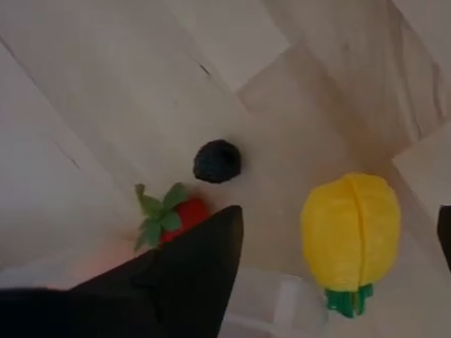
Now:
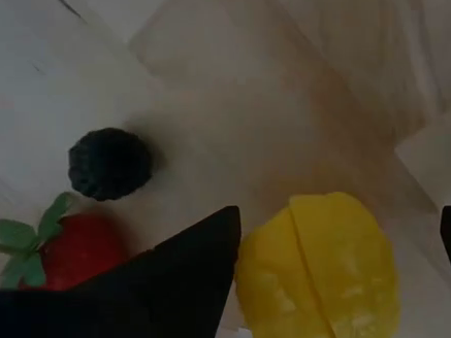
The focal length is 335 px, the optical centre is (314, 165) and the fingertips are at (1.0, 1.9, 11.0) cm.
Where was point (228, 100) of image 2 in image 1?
[291, 126]
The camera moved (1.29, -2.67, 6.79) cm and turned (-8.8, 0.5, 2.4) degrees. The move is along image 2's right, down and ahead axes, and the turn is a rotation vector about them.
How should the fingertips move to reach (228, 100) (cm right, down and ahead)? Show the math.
In image 1: (291, 126)
Lens distortion: small
Without the rotation = (291, 126) rotated by (8.8, -0.5, -2.4) degrees = (285, 74)
Disparity in x = 285 - 228 = 57 px
Pixels from centre = 285 - 314 = -29 px
Depth = (focal length · move right - pixels from centre · move ahead) / disparity = (335 · 1.29 - (-29) · 6.79) / 57 = (432.15 - (-196.91)) / 57 = 629.06 / 57 = 11.0 cm
Right of the camera = (x - centre x) · depth / focal length = (228 - 314) · 11.0 / 335 = -2.8 cm
Down from the camera = (y - centre y) · depth / focal length = (100 - 165) · 11.0 / 335 = -2.1 cm
Offset = (right, down, depth) - fingertips = (-2.8, -2.1, 11.0) - (1.0, 1.9, 11.0) = (-3.8, -4.0, 0.0) cm
Between the fingers? no
